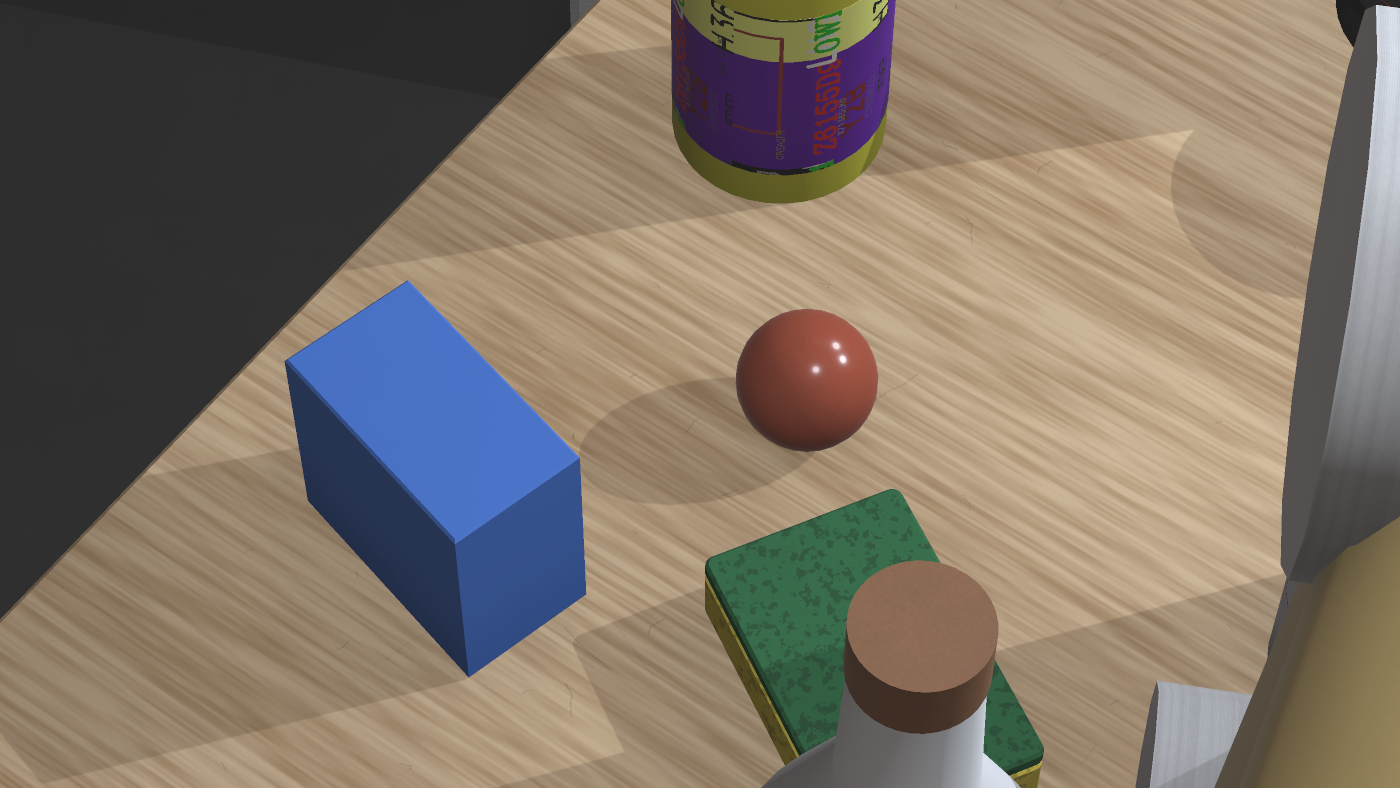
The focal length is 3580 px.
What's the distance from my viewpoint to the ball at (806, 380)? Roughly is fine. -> 1053 mm
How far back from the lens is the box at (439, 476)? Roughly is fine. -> 990 mm
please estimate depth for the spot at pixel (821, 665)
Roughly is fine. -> 1013 mm
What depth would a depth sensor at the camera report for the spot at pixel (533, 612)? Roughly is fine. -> 1041 mm
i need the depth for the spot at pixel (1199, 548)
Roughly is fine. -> 1067 mm
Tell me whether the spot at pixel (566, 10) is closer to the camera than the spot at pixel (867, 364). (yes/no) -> no
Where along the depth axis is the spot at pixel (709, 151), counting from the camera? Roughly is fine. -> 1129 mm
